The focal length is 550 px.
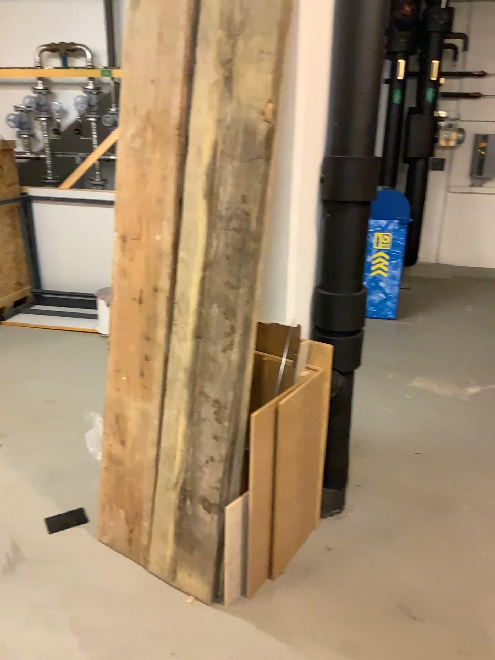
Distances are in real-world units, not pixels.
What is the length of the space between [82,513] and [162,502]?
0.53 m

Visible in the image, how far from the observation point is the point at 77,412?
3057 millimetres

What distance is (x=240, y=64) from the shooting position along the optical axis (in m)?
1.50

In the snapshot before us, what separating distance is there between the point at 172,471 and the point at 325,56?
58.9 inches

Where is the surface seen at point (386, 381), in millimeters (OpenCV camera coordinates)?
(901, 378, 3512)

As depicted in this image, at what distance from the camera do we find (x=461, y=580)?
195 centimetres

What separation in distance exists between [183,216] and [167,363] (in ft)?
1.57

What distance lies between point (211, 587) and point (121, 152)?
4.88ft

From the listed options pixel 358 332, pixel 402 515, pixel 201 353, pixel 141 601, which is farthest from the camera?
pixel 402 515

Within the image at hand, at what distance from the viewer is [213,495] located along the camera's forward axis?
1.77 meters

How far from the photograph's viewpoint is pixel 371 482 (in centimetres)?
251

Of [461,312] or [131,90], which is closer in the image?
[131,90]

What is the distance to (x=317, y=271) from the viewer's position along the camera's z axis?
2.01 m

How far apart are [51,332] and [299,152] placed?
115 inches

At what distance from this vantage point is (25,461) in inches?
101

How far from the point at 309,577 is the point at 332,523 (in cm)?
32

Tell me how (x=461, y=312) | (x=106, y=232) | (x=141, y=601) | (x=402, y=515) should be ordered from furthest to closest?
1. (x=461, y=312)
2. (x=106, y=232)
3. (x=402, y=515)
4. (x=141, y=601)

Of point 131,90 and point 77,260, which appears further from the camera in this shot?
point 77,260

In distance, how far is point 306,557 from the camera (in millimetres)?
2055

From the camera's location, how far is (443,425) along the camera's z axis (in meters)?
3.00

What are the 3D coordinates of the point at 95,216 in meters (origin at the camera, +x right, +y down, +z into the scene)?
(-1.26, -0.88, 4.56)

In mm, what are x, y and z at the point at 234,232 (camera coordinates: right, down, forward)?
(-34, -263, 1588)

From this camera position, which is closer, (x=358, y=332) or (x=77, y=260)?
(x=358, y=332)
